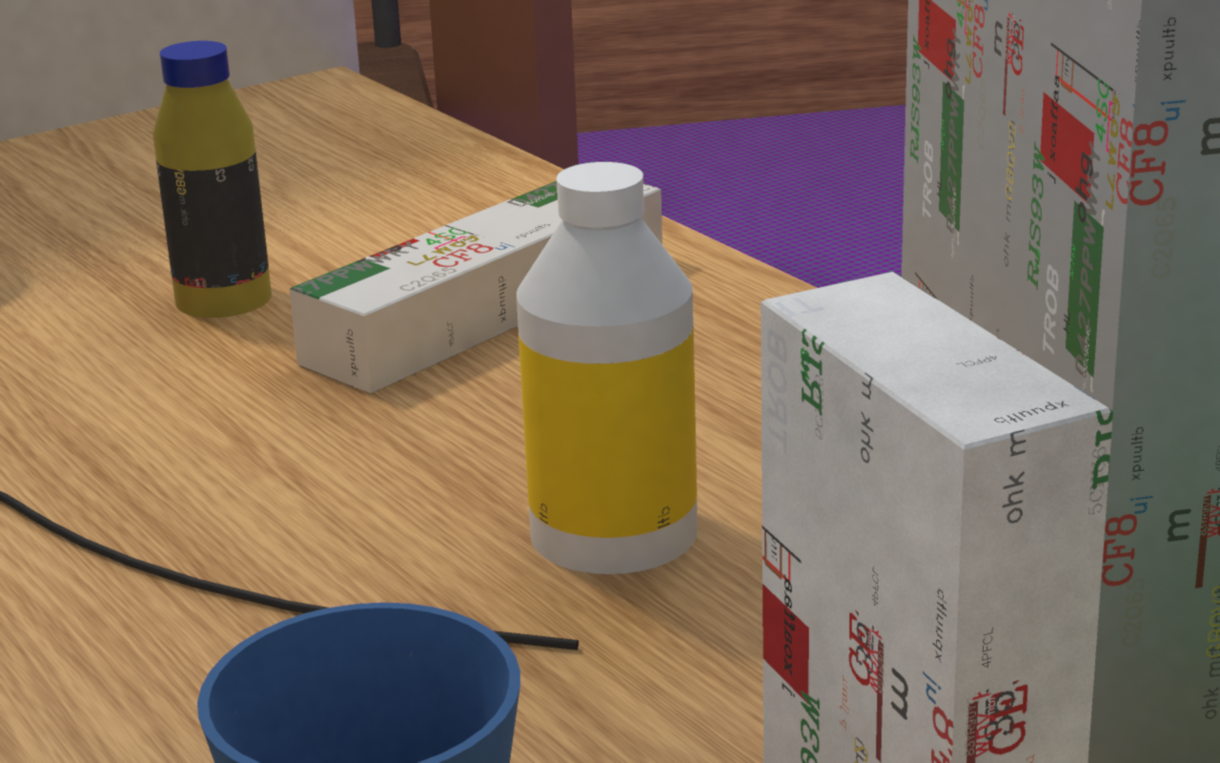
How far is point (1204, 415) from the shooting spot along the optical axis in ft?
1.923

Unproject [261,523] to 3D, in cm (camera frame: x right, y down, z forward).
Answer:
(-13.3, 5.4, 81.4)

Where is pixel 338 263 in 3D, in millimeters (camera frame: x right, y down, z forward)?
(-134, -58, 1051)

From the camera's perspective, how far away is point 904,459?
0.486m

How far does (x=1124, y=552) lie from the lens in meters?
0.601

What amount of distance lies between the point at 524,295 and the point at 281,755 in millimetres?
207

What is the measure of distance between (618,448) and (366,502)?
0.416ft

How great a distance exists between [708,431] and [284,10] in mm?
569

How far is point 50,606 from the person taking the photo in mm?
763

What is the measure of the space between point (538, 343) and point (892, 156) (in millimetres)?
2576

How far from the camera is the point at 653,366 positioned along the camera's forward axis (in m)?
0.740

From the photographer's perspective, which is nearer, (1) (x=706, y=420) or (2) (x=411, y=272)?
(1) (x=706, y=420)

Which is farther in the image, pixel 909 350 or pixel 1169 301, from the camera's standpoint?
pixel 1169 301

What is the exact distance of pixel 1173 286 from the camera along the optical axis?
567 millimetres

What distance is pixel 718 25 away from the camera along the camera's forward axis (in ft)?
11.073

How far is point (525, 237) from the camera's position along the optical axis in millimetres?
971

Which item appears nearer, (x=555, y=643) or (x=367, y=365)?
(x=555, y=643)
